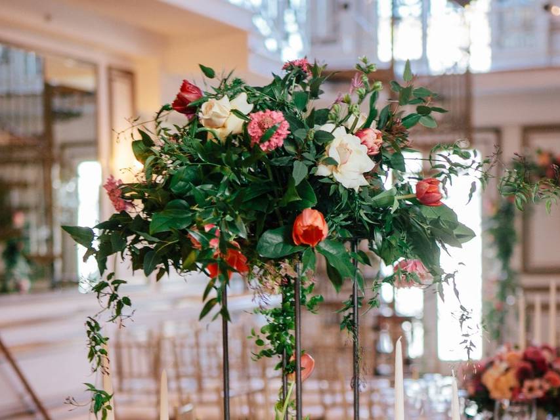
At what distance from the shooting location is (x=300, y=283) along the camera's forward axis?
1240 millimetres

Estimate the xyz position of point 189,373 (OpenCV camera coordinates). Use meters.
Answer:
(-0.62, 1.12, 4.83)

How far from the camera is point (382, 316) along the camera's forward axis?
7488mm

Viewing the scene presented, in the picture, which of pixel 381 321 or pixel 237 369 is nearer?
pixel 237 369

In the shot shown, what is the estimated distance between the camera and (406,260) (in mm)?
1234

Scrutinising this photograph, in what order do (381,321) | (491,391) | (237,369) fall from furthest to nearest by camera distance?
(381,321) > (237,369) > (491,391)

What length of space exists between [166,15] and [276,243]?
13.8ft

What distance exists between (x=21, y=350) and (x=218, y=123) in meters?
4.49

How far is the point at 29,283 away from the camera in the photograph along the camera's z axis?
219 inches

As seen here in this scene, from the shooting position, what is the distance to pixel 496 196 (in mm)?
7970

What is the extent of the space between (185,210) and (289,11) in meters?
4.99

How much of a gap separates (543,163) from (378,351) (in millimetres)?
2805

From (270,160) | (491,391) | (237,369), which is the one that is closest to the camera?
(270,160)

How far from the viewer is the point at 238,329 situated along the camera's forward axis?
535 centimetres

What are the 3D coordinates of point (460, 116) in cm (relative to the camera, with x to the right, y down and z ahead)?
(164, -85, 637)

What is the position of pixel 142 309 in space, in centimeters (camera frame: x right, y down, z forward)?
(-127, 92, 649)

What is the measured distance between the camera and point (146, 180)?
1.24 meters

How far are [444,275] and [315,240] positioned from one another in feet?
0.84

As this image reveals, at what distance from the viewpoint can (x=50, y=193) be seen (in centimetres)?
582

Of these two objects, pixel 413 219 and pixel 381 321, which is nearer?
pixel 413 219

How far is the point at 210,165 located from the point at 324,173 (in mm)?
188

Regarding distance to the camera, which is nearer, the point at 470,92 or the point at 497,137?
the point at 470,92

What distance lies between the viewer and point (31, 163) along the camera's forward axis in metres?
5.67
